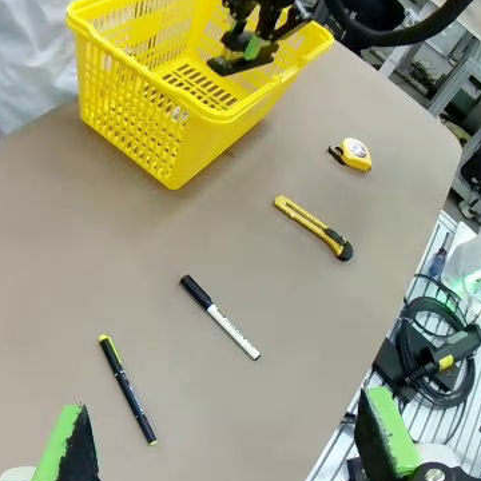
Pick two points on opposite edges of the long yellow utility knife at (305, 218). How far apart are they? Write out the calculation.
Actual size ≈ 14.6 cm
Endpoints: (279, 196), (352, 257)
Size in pixels = √((352 - 279)² + (257 - 196)²) = 95 px
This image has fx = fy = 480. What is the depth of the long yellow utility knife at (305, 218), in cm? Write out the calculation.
Depth = focal length · actual size / size in pixels = 480 · 14.6 / 95 = 73.8 cm
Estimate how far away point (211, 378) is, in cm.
56.3
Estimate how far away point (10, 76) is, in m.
0.73
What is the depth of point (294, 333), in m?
0.63
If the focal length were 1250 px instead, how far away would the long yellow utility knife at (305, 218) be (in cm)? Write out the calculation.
Depth = focal length · actual size / size in pixels = 1250 · 14.6 / 95 = 192.1 cm
